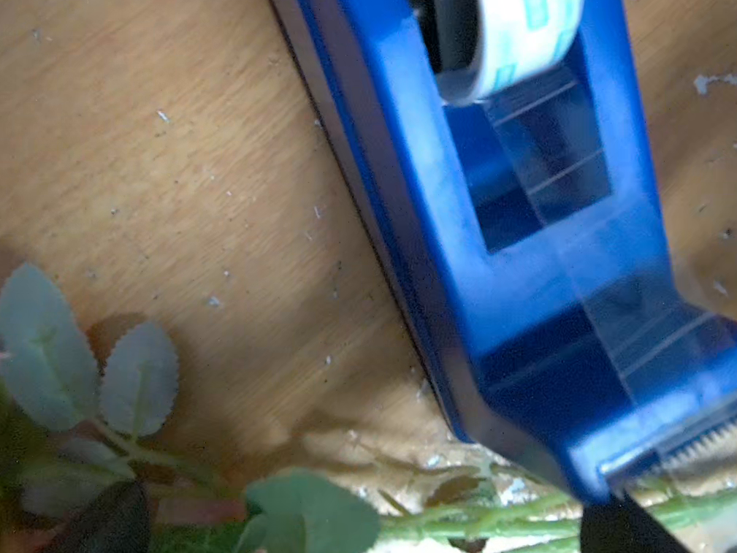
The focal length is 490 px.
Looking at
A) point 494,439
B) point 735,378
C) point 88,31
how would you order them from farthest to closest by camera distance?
point 88,31 → point 494,439 → point 735,378

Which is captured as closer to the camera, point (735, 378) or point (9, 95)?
point (735, 378)

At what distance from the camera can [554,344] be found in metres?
0.103

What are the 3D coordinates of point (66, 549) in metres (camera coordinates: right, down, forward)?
(-0.046, 0.038, 0.076)

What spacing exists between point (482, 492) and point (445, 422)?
24 mm

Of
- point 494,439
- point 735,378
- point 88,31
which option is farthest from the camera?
point 88,31

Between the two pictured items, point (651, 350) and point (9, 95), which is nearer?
point (651, 350)

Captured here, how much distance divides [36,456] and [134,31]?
0.110 meters

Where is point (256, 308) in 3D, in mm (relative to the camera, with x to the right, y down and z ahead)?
(-33, 8, 144)

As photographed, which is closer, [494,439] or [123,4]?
[494,439]

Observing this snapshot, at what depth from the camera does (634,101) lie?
94 millimetres

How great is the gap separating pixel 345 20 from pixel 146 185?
3.38 inches

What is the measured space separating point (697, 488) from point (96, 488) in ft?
0.570

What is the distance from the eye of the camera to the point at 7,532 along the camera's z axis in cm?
11.1

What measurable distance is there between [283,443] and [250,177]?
0.239 ft

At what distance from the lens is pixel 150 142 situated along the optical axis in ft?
0.455

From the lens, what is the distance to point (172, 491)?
0.433ft

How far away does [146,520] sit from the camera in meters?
0.090

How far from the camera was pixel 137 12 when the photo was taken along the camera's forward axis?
13.7 centimetres

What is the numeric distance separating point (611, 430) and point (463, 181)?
0.049m

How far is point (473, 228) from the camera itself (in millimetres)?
92

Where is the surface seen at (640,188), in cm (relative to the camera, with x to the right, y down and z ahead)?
(5.4, -1.7, 9.8)

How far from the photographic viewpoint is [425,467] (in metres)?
0.151
